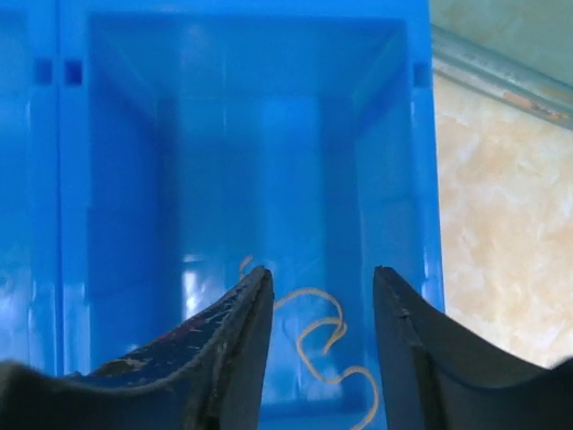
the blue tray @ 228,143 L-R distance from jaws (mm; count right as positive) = -64
